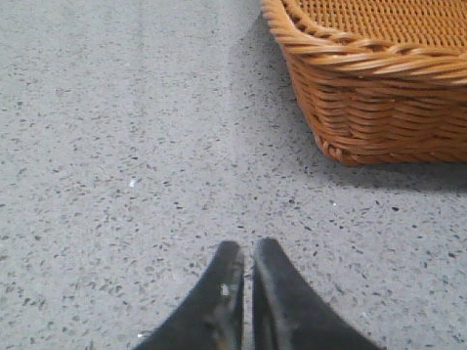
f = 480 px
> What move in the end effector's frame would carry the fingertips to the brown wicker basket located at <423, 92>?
right: 6.8 cm, up: 3.2 cm, forward: 8.1 cm
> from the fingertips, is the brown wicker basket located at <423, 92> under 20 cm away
yes
